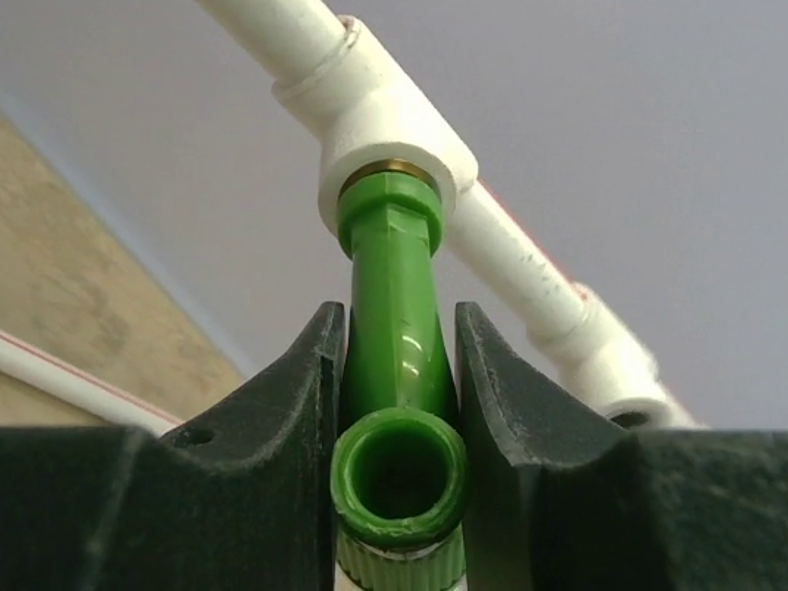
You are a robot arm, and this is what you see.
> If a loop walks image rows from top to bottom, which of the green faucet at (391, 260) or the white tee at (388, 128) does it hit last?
The green faucet
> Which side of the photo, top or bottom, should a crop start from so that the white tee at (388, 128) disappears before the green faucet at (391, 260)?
Top
